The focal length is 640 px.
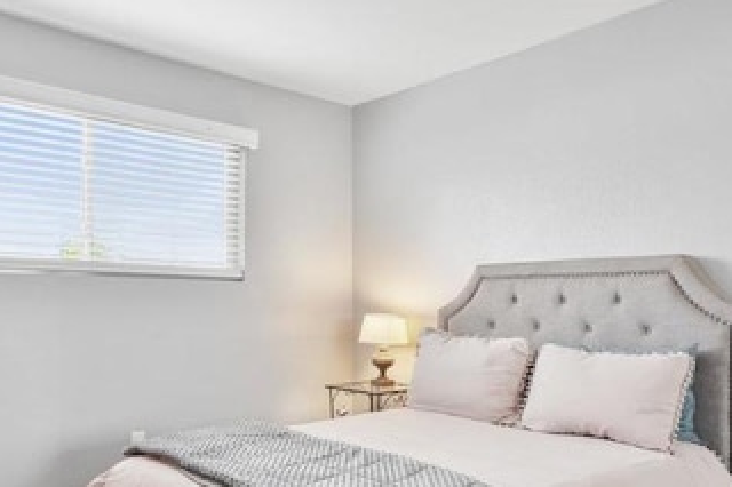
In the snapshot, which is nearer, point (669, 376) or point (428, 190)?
point (669, 376)

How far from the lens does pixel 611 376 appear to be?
2.69 m

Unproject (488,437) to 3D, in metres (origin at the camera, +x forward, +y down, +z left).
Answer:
(2.63, 0.81, -0.50)

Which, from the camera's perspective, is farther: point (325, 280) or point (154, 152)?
point (325, 280)

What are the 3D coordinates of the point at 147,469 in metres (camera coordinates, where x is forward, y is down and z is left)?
(2.06, 0.78, 0.75)

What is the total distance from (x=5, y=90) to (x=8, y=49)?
0.22 meters

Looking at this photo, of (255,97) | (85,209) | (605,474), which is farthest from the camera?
(255,97)

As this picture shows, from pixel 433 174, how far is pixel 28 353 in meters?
2.52

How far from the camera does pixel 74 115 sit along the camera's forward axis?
3.21 metres

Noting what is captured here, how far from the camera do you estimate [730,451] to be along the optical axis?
105 inches

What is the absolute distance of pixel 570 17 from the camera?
130 inches

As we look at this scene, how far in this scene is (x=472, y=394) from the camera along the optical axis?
307 centimetres

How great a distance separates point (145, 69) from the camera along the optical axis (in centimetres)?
351

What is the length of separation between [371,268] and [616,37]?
1930 mm

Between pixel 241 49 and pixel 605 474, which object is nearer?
pixel 605 474

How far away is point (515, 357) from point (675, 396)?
29.3 inches

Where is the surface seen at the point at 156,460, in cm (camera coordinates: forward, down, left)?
(214, 78, 75)

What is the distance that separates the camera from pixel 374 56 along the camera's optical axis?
3.70 meters

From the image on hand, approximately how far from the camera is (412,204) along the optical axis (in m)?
4.17

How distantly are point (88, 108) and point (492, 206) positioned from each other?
2.24 m

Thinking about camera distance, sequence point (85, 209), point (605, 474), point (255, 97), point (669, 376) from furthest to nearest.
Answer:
point (255, 97), point (85, 209), point (669, 376), point (605, 474)

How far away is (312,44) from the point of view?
3.50 meters

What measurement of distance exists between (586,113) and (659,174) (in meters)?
0.50
